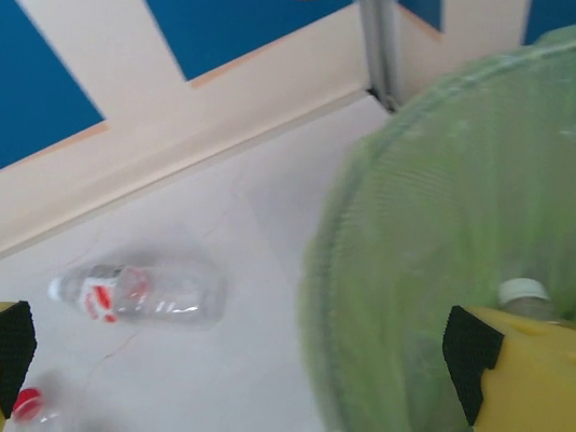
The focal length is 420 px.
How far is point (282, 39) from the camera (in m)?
0.575
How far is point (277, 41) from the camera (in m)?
0.575
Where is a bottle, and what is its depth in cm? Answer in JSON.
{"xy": [178, 292], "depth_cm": 44.7}
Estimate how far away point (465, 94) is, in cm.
20.7
